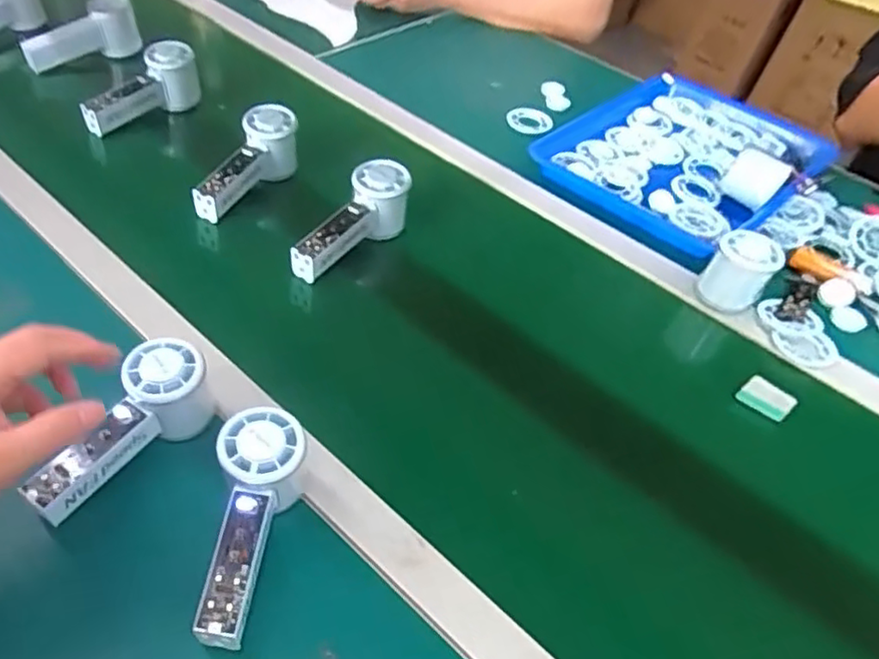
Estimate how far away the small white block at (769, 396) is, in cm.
57.5
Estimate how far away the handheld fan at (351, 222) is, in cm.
66.1
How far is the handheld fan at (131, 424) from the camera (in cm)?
47.9
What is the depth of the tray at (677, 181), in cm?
81.1
